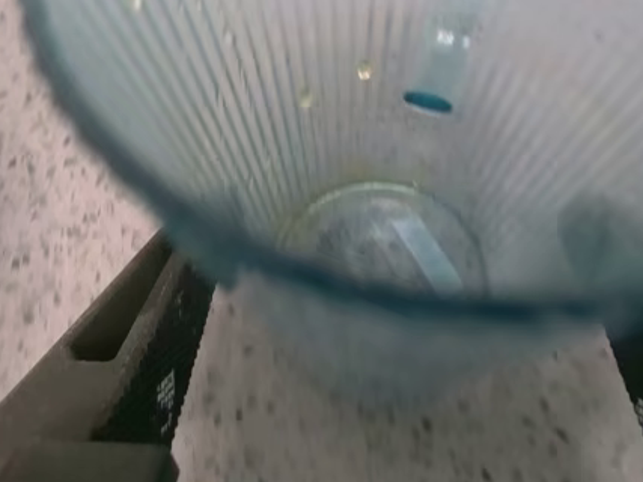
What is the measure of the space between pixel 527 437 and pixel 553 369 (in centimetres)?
2.1

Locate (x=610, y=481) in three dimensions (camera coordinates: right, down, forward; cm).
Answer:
(7.6, 6.3, 12.2)

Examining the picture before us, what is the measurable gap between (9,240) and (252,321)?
0.080 metres

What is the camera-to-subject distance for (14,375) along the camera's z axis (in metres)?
0.139

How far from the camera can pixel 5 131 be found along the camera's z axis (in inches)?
6.84

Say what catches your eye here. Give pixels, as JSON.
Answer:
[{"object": "cup", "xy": [426, 142]}]

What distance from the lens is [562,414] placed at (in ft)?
0.422

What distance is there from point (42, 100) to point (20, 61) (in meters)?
0.022

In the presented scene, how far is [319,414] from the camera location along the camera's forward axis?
132 mm

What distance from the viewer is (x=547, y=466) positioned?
0.406 feet

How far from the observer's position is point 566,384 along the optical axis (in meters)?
0.132

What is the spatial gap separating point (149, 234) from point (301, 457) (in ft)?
0.263

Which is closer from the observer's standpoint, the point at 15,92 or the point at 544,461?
the point at 544,461

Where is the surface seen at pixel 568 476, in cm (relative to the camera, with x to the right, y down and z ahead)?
(6.5, 6.2, 12.3)

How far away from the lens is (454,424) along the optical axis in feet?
0.423

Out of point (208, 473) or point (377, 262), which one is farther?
point (377, 262)

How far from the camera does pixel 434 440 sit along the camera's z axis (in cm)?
12.8
